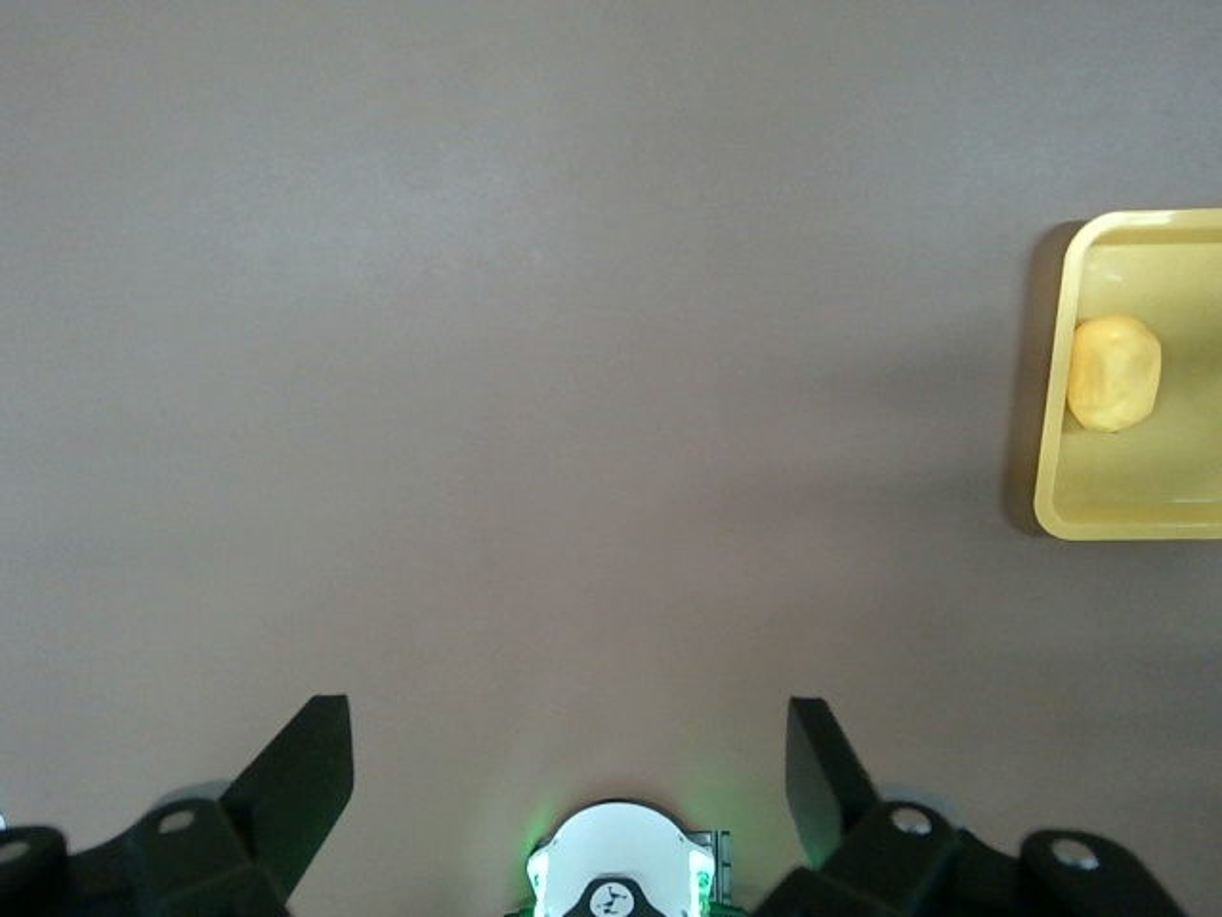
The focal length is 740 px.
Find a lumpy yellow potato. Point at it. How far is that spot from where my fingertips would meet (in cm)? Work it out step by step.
Where the fingertips would meet: pixel (570, 746), depth: about 16.4 cm
Lumpy yellow potato: pixel (1117, 352), depth: about 56.4 cm
Forward = object depth - fingertip depth = 56.4 - 16.4 = 40.0 cm
Right of the fingertips: about 39.5 cm
Down from the fingertips: about -15.0 cm
Distance = sqrt(forward^2 + right^2 + down^2) = sqrt(40.0^2 + 39.5^2 + (-15.0)^2) = 58.2 cm
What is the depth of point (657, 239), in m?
0.597
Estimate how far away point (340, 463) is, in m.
0.656
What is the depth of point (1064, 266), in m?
0.570
